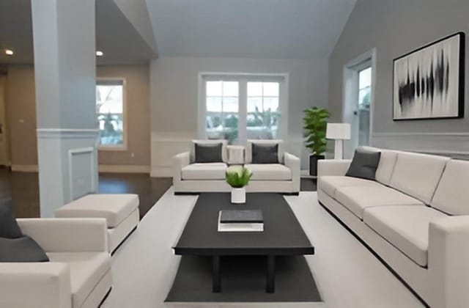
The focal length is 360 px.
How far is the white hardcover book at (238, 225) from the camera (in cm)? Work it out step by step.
Endpoints: (217, 223), (263, 224)
Physical size ≈ 35.4 cm
Size in the image = √((263 - 217)² + (224 - 223)²) = 46 px
Depth = focal length × physical size / size in the image = 360 × 35.4 / 46 = 277.0 cm
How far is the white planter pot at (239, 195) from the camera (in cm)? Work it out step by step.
Endpoints: (238, 187), (238, 203)
Physical size ≈ 16.3 cm
Size in the image = 203 - 187 = 16 px
Depth = focal length × physical size / size in the image = 360 × 16.3 / 16 = 366.8 cm
